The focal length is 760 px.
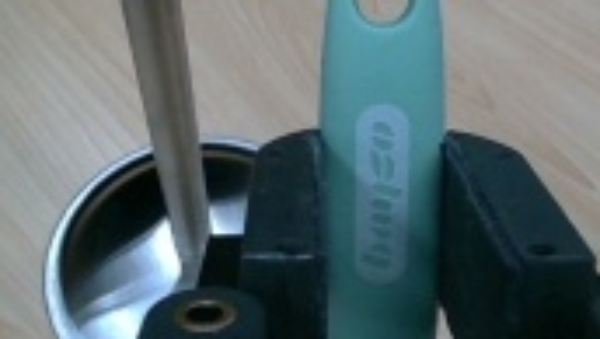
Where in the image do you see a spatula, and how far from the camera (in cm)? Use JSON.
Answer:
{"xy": [381, 235], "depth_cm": 10.5}

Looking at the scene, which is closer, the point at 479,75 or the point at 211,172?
the point at 211,172

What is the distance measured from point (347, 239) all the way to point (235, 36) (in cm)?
37.4

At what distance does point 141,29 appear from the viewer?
236 millimetres

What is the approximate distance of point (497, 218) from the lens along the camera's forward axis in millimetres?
82

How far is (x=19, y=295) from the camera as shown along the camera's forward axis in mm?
365

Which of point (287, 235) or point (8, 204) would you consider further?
point (8, 204)

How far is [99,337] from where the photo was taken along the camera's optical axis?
351 mm

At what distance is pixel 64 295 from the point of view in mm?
361

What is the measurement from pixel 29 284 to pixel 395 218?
305 mm

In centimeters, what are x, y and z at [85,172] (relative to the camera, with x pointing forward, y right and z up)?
(40.7, -11.4, -0.2)

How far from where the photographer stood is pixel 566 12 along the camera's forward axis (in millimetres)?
481

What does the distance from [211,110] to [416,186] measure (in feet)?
1.110

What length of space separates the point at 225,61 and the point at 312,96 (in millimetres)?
58

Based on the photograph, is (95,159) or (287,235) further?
(95,159)

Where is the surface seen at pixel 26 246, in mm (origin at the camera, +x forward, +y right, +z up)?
(381, -136, -38)

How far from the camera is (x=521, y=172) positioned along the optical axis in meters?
0.092

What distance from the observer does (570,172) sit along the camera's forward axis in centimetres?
40.9
